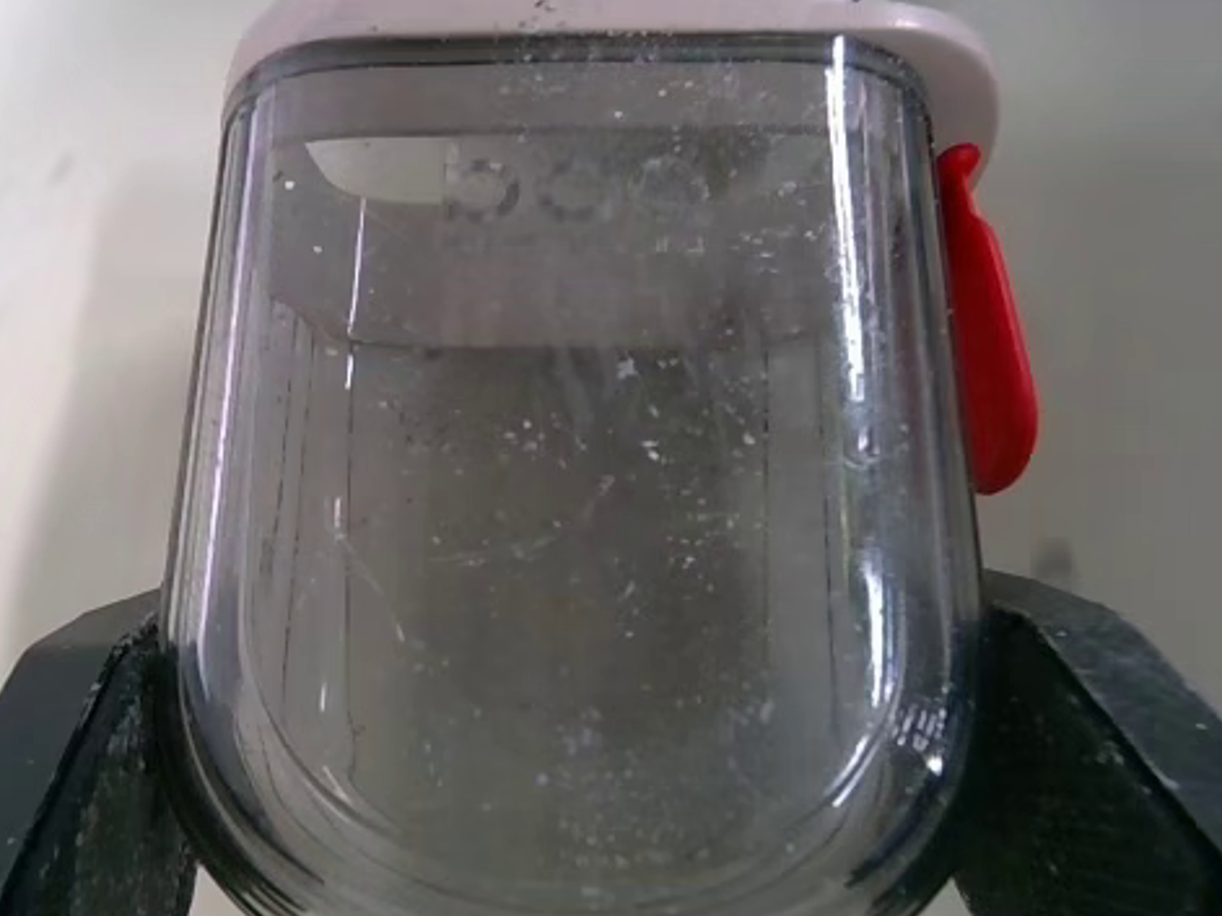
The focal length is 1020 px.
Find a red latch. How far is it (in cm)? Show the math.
Pixel: (994, 367)
Edges: (966, 145), (1009, 485)
Span in pixels = sqrt((1009 - 966)**2 + (485 - 145)**2) = 343 px
Physical span ~ 3.3 cm
Depth = focal length * physical span / span in pixels = 1020 * 3.3 / 343 = 9.8 cm
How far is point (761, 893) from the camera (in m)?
0.072
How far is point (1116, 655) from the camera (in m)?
0.070
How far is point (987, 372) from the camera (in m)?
0.093
